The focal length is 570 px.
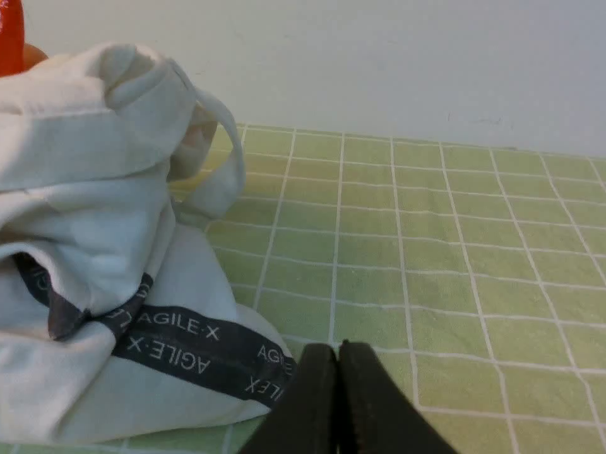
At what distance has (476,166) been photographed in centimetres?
51.7

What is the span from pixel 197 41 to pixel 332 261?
10.07 inches

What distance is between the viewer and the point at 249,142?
1.742ft

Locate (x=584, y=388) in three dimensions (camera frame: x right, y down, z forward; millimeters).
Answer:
(155, 89, 314)

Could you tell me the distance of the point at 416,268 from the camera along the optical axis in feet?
1.28

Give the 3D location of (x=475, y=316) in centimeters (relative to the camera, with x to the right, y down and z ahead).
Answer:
(10.8, 5.6, 35.6)

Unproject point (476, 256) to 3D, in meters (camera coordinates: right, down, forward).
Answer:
(0.124, 0.021, 0.407)

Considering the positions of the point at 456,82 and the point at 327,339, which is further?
the point at 456,82

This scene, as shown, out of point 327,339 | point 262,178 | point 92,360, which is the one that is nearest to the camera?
point 92,360

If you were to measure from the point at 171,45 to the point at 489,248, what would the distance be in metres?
0.33

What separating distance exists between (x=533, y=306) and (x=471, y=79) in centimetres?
23.0

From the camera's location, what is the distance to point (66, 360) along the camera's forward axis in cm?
22.1

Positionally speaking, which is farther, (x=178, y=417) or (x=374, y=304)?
(x=374, y=304)

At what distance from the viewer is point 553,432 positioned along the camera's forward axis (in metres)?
0.29

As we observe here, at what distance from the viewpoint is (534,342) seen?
34.1 centimetres

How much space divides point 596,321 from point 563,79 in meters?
0.24

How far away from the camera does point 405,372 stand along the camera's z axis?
0.32m

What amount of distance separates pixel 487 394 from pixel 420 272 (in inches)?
4.07

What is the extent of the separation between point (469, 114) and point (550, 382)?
0.935 ft

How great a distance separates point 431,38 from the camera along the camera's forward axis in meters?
0.49

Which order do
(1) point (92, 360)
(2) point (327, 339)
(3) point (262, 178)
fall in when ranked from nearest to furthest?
(1) point (92, 360)
(2) point (327, 339)
(3) point (262, 178)

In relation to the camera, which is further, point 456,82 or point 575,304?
point 456,82

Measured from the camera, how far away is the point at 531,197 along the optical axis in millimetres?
479
